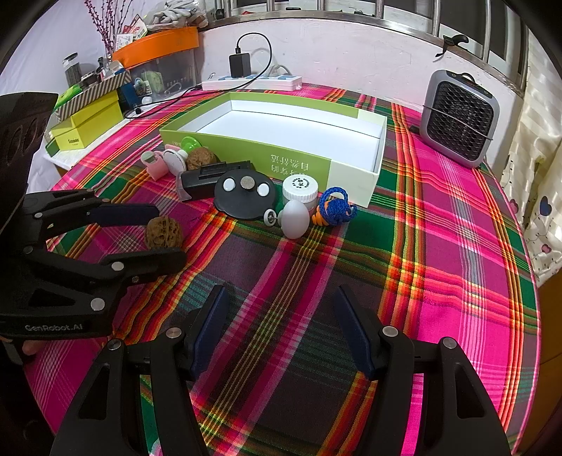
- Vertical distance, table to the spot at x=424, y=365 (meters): 0.043
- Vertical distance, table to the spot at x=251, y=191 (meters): 0.016
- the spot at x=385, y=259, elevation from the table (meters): 0.000
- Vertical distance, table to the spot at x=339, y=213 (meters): 0.015
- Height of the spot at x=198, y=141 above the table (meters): 0.027
